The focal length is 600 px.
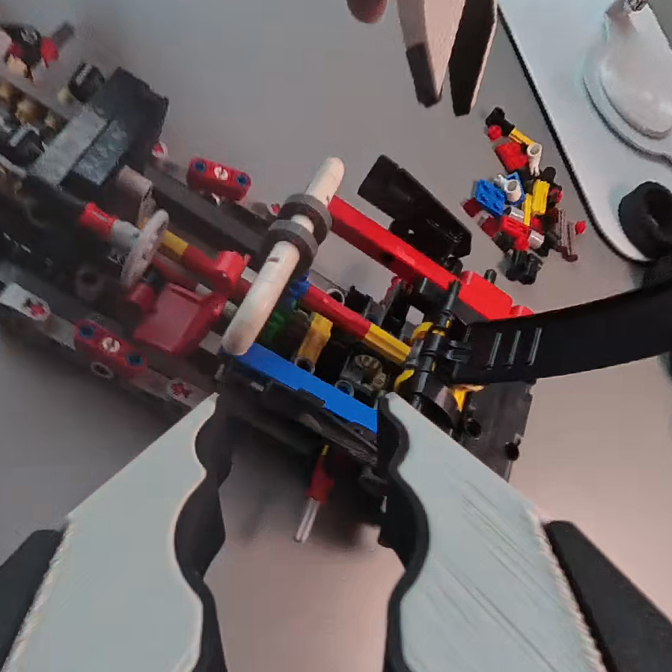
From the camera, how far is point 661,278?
35.5 cm

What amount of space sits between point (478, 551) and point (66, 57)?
0.25 meters

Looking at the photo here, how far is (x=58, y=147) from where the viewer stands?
174 mm

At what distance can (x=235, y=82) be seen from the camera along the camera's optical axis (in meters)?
0.29

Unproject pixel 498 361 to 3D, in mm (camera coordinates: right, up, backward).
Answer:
(49, -10, -188)

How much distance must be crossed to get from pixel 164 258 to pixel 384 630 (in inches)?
5.73

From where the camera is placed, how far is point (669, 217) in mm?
388

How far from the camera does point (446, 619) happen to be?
0.07 metres

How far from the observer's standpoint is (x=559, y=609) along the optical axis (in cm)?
7.5

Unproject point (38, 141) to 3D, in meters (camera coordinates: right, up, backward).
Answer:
(-0.085, 0.052, -0.184)

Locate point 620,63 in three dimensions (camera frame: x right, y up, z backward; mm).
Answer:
(181, 164, -439)

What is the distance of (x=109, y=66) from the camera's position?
10.40 inches

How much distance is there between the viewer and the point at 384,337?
0.679ft

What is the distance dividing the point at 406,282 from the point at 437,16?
77 millimetres

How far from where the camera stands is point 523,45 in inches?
16.24
